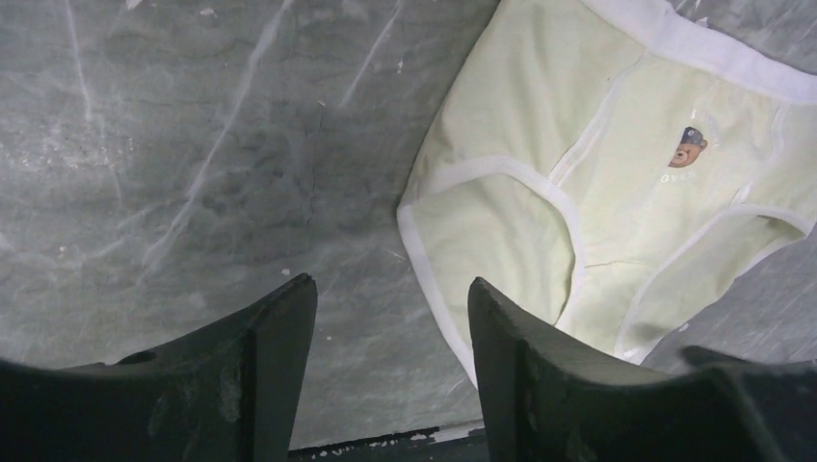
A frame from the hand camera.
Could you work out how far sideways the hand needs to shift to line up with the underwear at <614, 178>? Right 11.1cm.
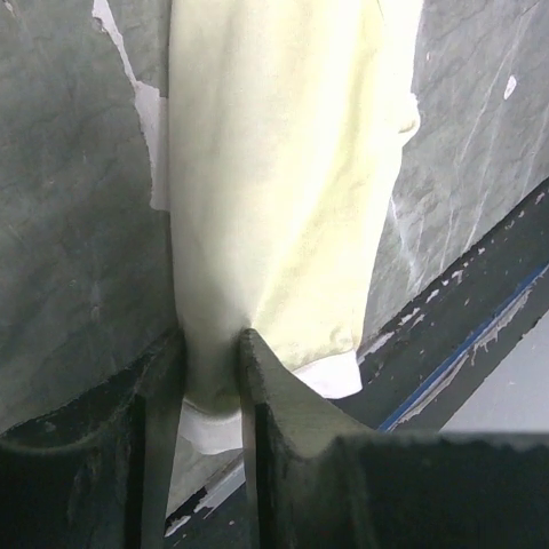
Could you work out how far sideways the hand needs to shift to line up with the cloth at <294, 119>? Right 2.3cm.
